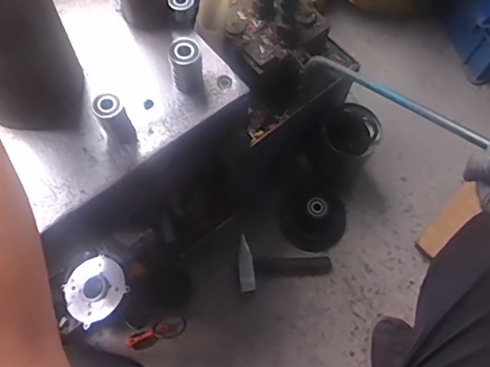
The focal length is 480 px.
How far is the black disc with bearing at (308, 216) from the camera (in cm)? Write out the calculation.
Endpoints: (279, 219), (346, 219)
True size ≈ 14.0 cm
Apparent size = 346 - 279 = 67 px
Depth = focal length * true size / apparent size = 480 * 14.0 / 67 = 100.3 cm
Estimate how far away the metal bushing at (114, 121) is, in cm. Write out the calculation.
Endpoints: (101, 94), (125, 144)
True size ≈ 6.6 cm
Apparent size = sqrt((125 - 101)^2 + (144 - 94)^2) = 55 px
Depth = focal length * true size / apparent size = 480 * 6.6 / 55 = 57.6 cm
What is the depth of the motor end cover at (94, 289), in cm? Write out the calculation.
Endpoints: (90, 257), (90, 327)
True size ≈ 13.3 cm
Apparent size = 327 - 257 = 70 px
Depth = focal length * true size / apparent size = 480 * 13.3 / 70 = 91.2 cm
